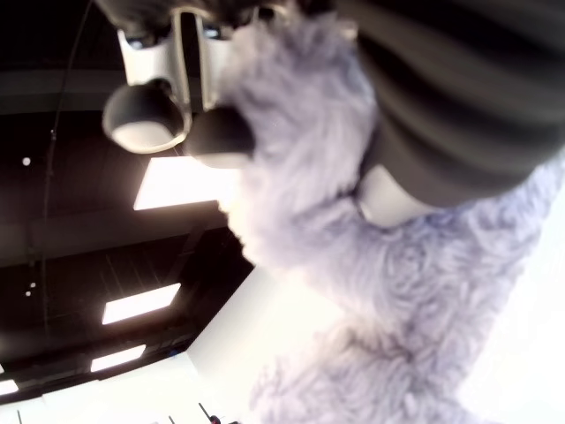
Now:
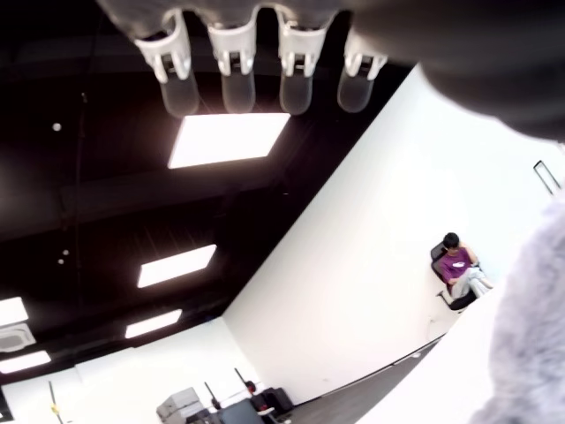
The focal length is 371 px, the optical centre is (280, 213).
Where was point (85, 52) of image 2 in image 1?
[54, 85]
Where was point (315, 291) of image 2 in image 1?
[280, 332]
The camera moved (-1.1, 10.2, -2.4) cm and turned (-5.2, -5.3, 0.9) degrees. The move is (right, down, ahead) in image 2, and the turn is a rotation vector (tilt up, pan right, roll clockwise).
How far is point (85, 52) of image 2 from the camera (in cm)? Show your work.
Same point in image 1: (54, 85)
Lens distortion: too large to triangulate
Depth ≈ 229.8 cm
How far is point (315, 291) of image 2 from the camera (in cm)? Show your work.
Same point in image 1: (280, 332)
Lens distortion: small
Corrected for the turn = (280, 332) rotated by (5.2, 5.3, -0.9) degrees = (316, 296)
Parallax in y = 296 − 291 = 5 px, too small to triangulate
Depth ≈ 524.5 cm
